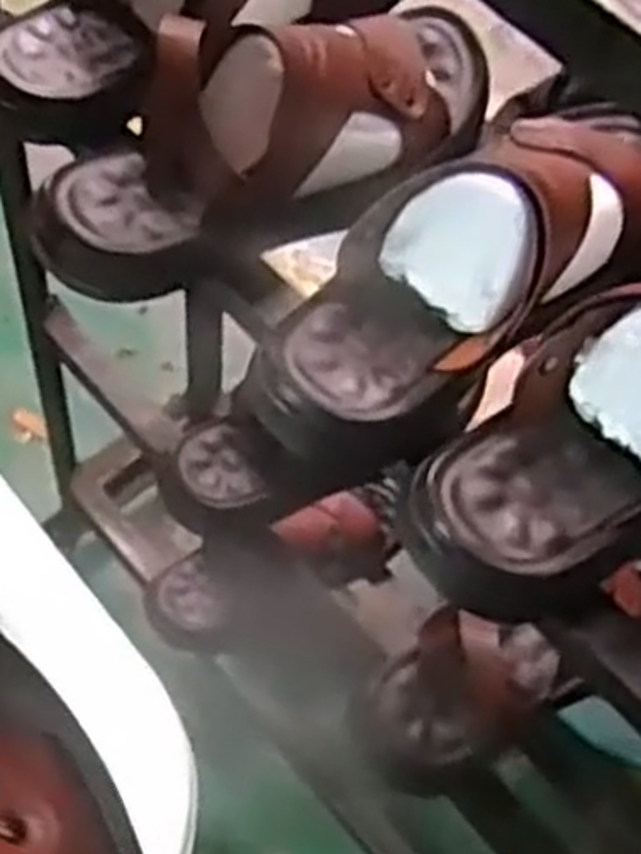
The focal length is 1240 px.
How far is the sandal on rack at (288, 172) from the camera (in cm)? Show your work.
Edge pixels: (56, 276), (463, 21)
Real size ≈ 25.3 cm
Size in the image = √((463 - 56)² + (276 - 21)²) = 480 px
Depth = focal length × real size / size in the image = 1240 × 25.3 / 480 = 65.4 cm
